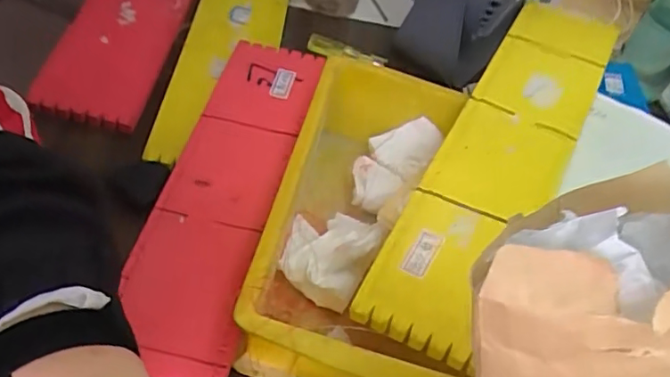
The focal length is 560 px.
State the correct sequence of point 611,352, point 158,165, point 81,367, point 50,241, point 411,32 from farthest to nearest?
point 411,32
point 158,165
point 50,241
point 81,367
point 611,352

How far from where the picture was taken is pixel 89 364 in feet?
0.743

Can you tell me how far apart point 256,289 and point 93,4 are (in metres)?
0.384

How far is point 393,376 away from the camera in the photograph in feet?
0.935

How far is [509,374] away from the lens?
198 mm

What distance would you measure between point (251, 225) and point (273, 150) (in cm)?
7.2

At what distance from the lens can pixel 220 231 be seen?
37.1 cm

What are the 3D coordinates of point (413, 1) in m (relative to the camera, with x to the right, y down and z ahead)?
(0.075, -0.178, 0.549)

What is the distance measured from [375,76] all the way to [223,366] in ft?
0.793

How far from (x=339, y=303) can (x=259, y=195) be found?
0.092 meters

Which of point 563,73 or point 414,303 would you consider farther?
point 563,73

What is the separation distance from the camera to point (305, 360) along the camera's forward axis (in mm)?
289

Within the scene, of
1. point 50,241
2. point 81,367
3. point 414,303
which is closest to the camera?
point 81,367

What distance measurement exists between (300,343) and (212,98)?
255 mm

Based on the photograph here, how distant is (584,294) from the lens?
0.557 feet

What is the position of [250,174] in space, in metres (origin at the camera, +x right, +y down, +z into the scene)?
(-0.060, -0.010, 0.400)

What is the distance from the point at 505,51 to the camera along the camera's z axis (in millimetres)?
472

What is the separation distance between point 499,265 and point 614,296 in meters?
0.033

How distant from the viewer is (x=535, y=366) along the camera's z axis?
18.9 cm

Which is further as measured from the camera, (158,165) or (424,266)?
(158,165)

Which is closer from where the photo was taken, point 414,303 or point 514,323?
point 514,323

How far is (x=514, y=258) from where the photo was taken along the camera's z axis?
17.9 cm

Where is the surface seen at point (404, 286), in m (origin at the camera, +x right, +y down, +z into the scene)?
(0.040, 0.056, 0.321)
